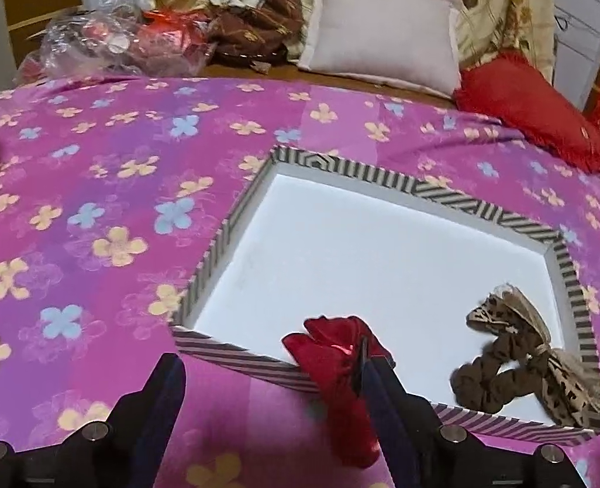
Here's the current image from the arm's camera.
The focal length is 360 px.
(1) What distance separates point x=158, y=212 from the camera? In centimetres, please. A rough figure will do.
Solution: 32 centimetres
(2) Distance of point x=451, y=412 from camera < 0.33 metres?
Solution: yep
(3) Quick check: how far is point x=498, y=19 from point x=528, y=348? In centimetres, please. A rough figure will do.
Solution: 97 centimetres
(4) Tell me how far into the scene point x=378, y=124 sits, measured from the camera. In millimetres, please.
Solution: 499 millimetres
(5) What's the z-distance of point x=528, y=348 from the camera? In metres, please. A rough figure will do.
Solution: 0.23 metres
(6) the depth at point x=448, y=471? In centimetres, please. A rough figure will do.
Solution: 6 centimetres
